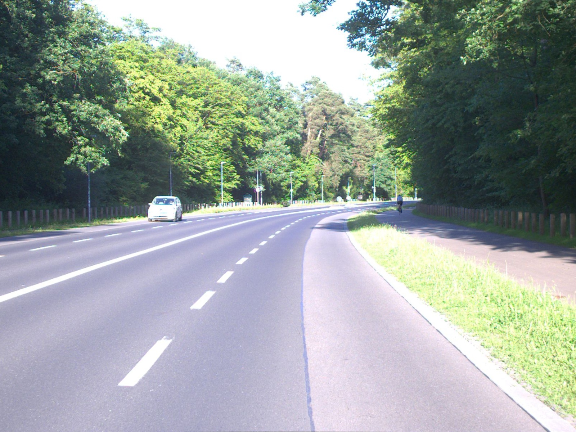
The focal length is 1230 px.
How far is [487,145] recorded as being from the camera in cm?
6592

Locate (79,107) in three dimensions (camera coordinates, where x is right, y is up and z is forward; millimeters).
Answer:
(-10984, 5688, 64729)

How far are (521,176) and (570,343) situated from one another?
141 ft

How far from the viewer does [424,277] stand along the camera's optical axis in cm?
2219

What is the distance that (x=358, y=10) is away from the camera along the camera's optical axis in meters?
38.6

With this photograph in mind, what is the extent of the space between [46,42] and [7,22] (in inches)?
84.5

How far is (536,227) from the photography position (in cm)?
4441

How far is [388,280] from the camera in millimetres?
22257

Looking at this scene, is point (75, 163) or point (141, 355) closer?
point (141, 355)

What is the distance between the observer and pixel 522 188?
5630 centimetres

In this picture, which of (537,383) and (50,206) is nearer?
(537,383)

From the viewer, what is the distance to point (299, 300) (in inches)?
700

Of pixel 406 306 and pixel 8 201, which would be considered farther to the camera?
pixel 8 201

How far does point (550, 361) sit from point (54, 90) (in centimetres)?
5655

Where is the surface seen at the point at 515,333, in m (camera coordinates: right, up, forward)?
(2.49, -1.27, 13.50)

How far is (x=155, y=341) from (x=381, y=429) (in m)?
4.86

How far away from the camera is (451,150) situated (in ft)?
254

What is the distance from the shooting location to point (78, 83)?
7063 centimetres

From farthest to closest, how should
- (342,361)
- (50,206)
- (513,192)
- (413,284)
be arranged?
(50,206) > (513,192) > (413,284) > (342,361)

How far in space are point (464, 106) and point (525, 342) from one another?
52727mm

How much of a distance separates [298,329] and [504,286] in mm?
5885

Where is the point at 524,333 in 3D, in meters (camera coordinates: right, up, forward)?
(2.53, -1.25, 13.23)

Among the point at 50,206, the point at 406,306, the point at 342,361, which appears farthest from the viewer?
the point at 50,206
